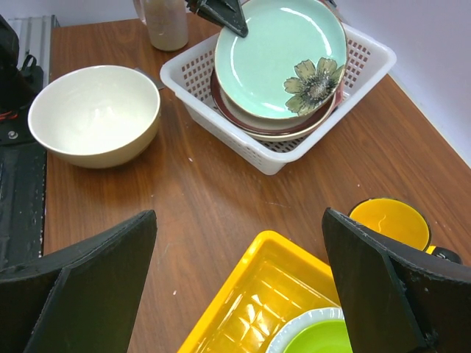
Seen in the photo, is the yellow mug positioned left or right of the flowered pale-green plate at (282, 71)?
1) right
2) left
1) right
In the picture, does the path from the flowered pale-green plate at (282, 71) to the yellow mug go down or up?
1) down
2) up
1) down
